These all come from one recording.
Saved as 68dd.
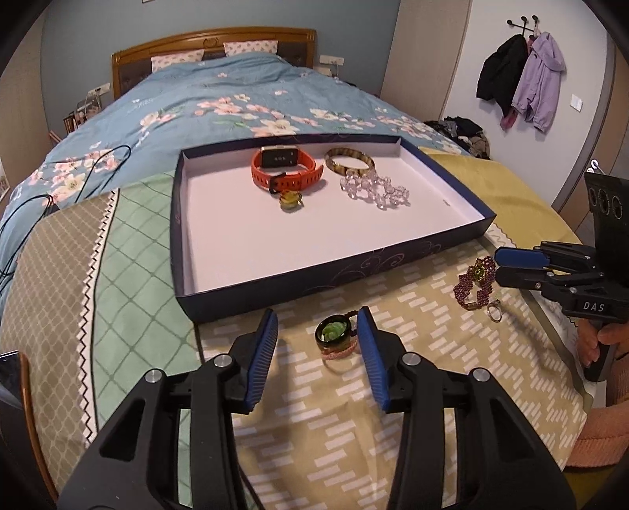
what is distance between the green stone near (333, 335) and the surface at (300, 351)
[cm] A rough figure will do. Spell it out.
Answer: Two centimetres.
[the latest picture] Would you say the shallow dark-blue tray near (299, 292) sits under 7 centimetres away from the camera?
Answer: Nope.
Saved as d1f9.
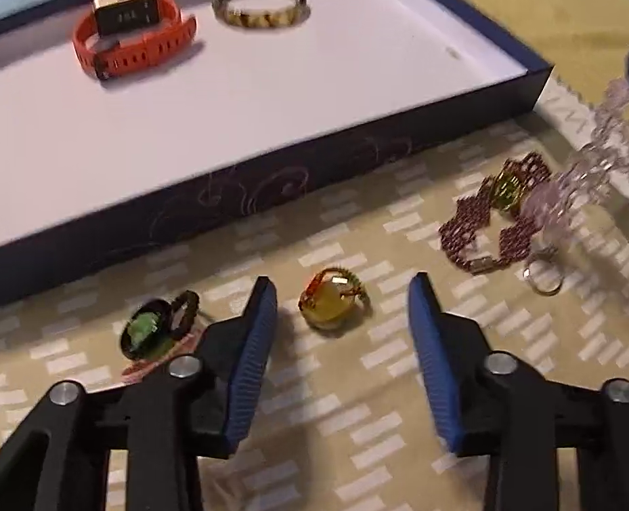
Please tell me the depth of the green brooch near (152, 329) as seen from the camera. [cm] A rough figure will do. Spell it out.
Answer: Eleven centimetres.
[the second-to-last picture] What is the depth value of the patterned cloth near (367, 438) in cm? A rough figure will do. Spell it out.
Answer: Ten centimetres.
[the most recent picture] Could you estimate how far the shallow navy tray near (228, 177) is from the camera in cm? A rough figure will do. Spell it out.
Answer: Thirteen centimetres.
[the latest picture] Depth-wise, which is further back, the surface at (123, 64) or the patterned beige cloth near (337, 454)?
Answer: The surface at (123, 64).
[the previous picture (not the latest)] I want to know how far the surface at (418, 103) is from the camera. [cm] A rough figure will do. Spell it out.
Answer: One hundred seventy-nine centimetres.
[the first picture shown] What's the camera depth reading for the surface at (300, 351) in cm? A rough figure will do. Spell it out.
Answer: Thirteen centimetres.
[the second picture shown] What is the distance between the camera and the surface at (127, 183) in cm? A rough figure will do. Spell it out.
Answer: Sixteen centimetres.
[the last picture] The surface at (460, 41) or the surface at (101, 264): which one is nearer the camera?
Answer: The surface at (101, 264).
